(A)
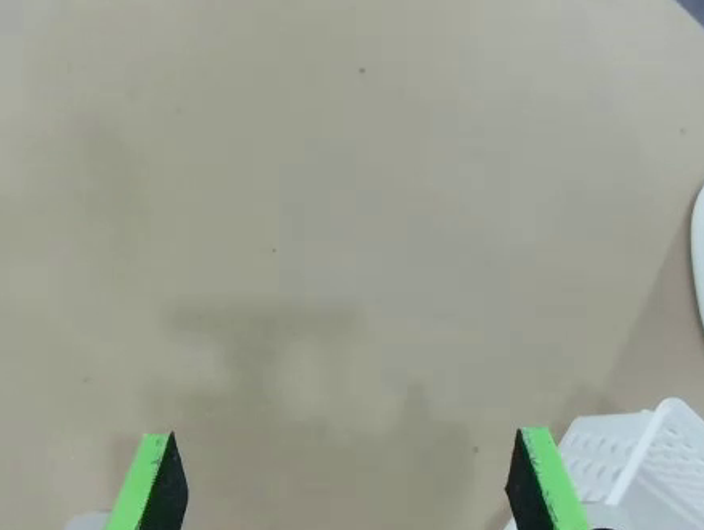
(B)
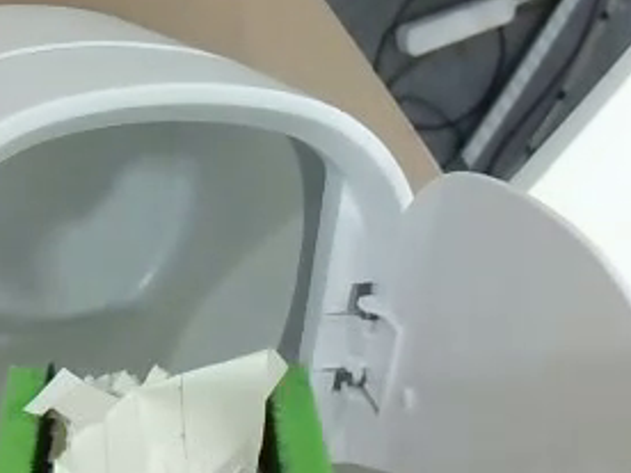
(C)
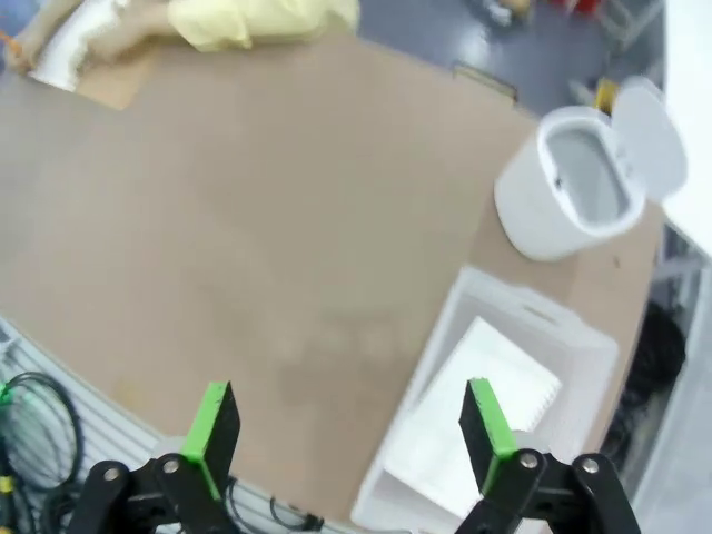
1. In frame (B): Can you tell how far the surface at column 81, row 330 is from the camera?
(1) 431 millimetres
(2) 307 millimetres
(2) 307 millimetres
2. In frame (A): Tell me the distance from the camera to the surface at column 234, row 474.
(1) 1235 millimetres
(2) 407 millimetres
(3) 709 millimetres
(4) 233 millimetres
(4) 233 millimetres
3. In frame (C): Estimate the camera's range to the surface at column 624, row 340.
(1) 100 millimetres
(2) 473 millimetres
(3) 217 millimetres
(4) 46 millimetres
(2) 473 millimetres
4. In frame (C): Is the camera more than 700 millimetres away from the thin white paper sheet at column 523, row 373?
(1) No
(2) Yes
(1) No
